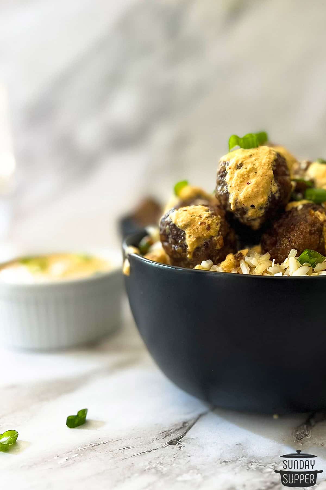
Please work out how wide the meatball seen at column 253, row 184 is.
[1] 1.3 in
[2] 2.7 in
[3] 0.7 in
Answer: 1
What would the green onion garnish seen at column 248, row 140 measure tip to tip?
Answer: 0.8 in
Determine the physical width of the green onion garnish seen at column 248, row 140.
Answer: 0.3 in
